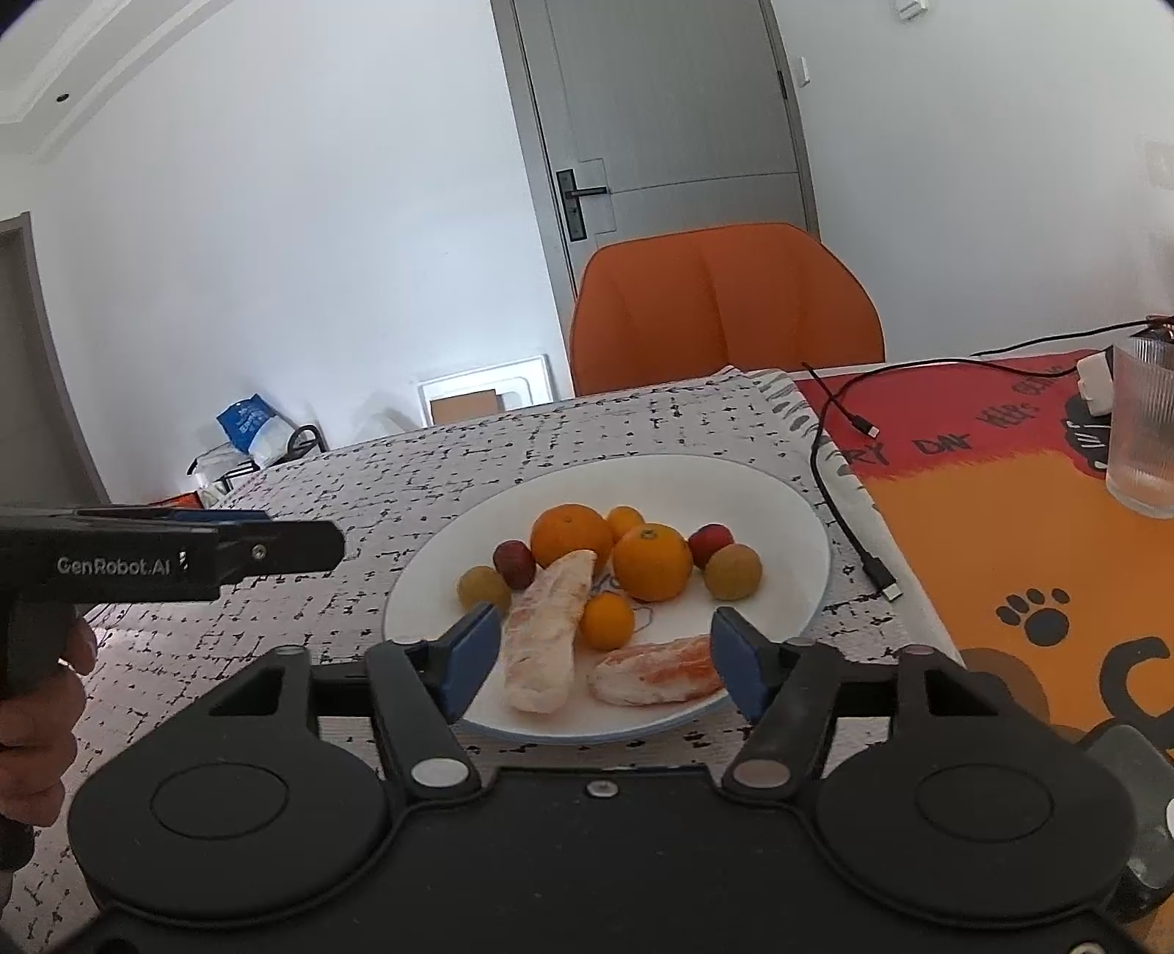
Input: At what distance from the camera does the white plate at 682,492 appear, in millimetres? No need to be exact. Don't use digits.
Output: three hundred eight millimetres
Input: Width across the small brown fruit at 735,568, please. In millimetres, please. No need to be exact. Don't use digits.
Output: twenty-seven millimetres
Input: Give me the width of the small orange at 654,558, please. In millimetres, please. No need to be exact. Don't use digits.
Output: thirty-seven millimetres
